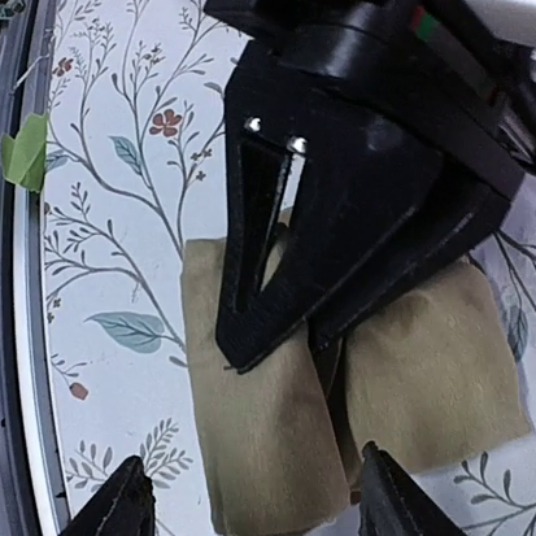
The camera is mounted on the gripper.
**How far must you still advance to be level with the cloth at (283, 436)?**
0.01 metres

